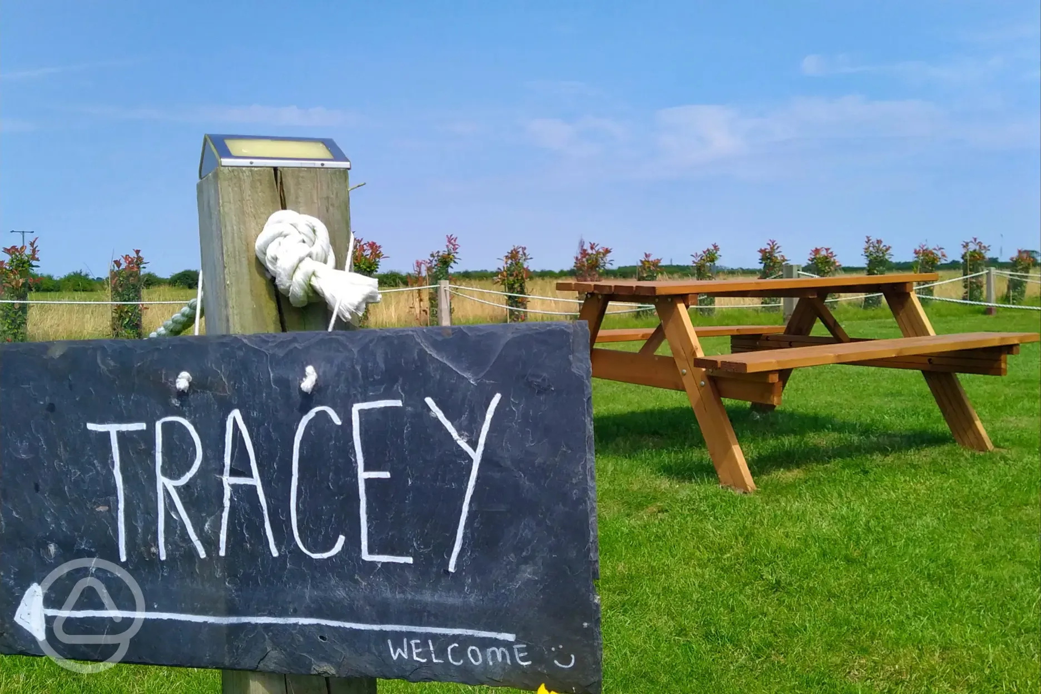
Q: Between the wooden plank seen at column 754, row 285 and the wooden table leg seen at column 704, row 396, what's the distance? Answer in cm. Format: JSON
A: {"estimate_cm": 55}
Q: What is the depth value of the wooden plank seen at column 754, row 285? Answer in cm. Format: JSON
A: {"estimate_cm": 442}
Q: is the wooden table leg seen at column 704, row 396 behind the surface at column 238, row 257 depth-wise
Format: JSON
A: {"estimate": true}
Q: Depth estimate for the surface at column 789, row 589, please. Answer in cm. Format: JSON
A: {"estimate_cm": 317}
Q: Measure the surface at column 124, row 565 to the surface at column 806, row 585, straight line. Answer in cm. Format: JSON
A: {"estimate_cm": 189}
